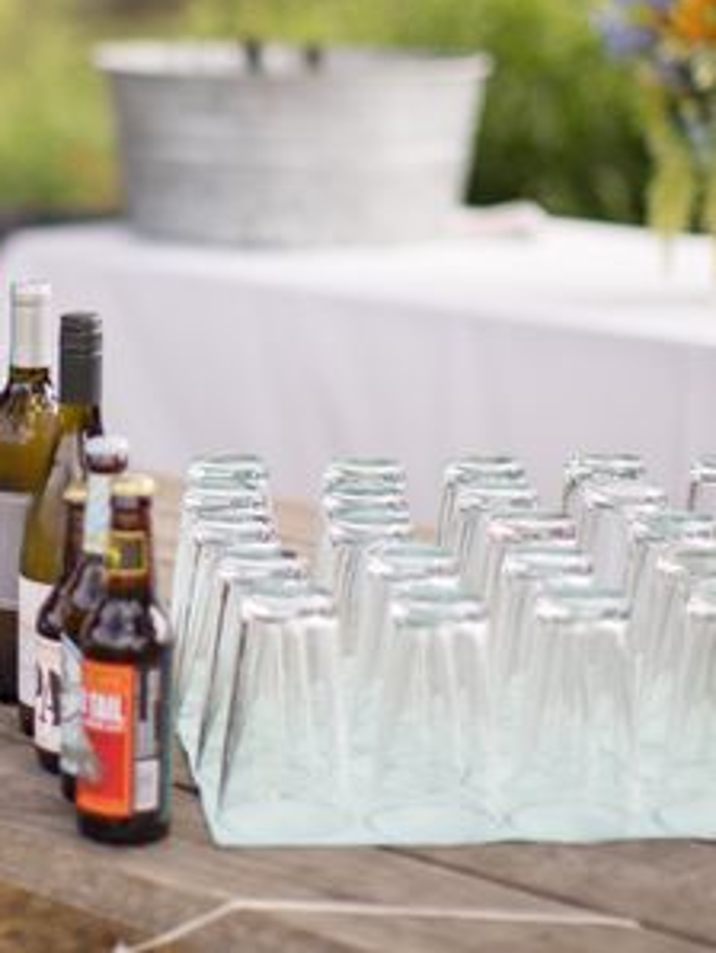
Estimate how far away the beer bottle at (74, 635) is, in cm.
152.1
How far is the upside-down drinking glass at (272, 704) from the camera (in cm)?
152.9
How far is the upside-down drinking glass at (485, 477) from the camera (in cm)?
177.5
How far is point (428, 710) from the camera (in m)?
1.51
